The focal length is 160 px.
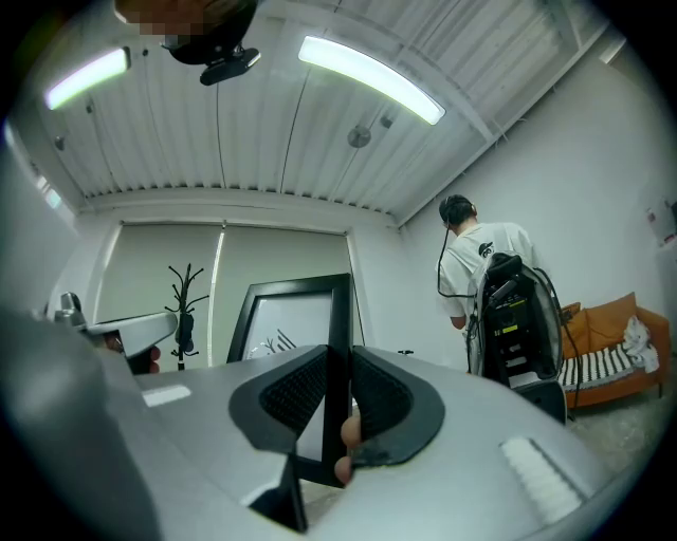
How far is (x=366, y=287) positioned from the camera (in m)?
1.965

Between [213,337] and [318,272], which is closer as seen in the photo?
[213,337]

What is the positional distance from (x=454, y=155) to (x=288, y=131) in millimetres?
1986

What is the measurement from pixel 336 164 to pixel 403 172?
0.872 metres

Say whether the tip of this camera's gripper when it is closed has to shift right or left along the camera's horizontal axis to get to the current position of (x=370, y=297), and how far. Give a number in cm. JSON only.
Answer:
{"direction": "right", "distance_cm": 38.3}

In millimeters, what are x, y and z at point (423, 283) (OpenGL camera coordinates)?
(1270, -228, -2264)

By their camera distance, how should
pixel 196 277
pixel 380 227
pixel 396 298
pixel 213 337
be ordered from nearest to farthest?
1. pixel 213 337
2. pixel 196 277
3. pixel 396 298
4. pixel 380 227

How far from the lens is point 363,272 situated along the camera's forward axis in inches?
80.44

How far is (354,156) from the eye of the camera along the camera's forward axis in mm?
1561

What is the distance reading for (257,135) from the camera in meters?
1.172

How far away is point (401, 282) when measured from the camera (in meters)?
2.235

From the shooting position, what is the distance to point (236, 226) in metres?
1.831

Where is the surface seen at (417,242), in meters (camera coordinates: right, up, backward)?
(1.230, 0.422, -2.386)

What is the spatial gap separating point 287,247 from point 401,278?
5.483 ft

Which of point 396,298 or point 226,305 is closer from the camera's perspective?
point 226,305

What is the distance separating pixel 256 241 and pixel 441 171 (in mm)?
2620

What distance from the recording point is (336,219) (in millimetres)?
2220

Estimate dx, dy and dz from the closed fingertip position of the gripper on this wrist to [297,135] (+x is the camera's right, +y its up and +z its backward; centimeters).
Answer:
(-40.9, 135.7, -115.6)

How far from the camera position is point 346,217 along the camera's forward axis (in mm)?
2218

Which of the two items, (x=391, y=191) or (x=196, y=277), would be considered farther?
(x=391, y=191)

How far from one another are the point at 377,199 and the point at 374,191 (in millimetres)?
163

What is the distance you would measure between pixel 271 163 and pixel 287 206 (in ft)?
1.833

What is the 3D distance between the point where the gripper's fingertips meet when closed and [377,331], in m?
1.862

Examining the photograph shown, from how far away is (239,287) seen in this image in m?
1.590

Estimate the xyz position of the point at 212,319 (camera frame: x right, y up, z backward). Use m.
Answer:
(-1.338, -0.532, -1.357)

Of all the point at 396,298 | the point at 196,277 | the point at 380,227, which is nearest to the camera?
the point at 196,277

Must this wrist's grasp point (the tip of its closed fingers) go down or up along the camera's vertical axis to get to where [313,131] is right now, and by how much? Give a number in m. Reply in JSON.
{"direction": "up", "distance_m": 1.382}
